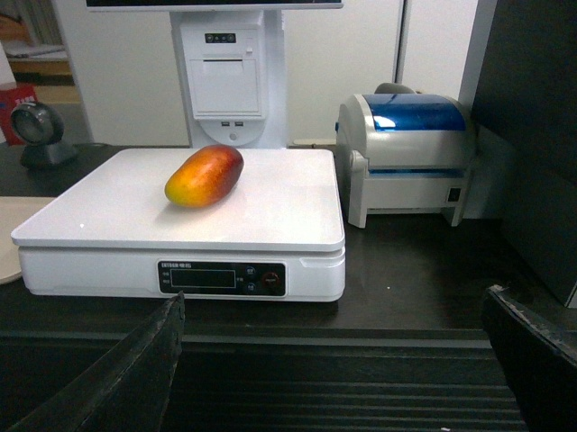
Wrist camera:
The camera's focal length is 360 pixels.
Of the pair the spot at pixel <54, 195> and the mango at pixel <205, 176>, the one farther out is the spot at pixel <54, 195>.
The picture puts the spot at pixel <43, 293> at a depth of 40 cm.
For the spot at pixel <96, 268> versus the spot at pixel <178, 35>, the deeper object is the spot at pixel <178, 35>.
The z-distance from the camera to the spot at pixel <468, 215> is 57 cm.
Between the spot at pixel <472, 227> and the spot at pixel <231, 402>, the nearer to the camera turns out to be the spot at pixel <231, 402>.
